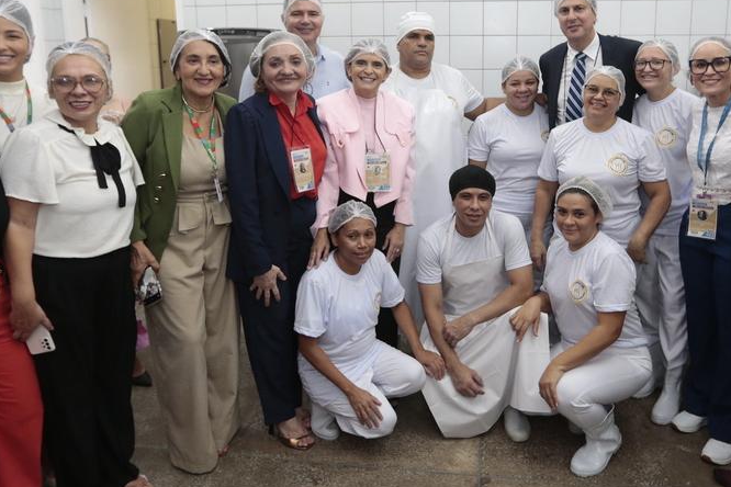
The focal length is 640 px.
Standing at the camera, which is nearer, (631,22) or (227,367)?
(227,367)

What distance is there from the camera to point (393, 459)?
2662 millimetres

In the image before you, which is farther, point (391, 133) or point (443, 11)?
point (443, 11)

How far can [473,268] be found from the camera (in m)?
2.70

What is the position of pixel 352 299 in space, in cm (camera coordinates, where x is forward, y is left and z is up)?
(263, 4, -22)

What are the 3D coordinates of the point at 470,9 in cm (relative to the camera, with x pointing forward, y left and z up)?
(423, -73, 162)

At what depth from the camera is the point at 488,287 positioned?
2.75 metres

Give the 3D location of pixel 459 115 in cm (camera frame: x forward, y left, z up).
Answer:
(305, -47, 63)

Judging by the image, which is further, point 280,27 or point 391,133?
point 280,27

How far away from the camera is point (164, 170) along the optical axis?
2.29m

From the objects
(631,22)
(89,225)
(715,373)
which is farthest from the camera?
(631,22)

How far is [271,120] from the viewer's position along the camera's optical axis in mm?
2382

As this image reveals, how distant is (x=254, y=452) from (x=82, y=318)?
965 millimetres

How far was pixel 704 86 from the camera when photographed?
7.65 ft

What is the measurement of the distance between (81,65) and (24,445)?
1.21 metres

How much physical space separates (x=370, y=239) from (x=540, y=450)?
1.12m

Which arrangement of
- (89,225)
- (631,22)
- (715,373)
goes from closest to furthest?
1. (89,225)
2. (715,373)
3. (631,22)

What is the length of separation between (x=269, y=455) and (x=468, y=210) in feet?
4.21

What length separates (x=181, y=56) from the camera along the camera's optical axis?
229 cm

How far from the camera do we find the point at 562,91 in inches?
118

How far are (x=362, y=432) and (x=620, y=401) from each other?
1.19 metres

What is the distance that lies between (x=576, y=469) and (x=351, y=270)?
116 centimetres

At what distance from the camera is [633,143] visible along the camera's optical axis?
2580 millimetres
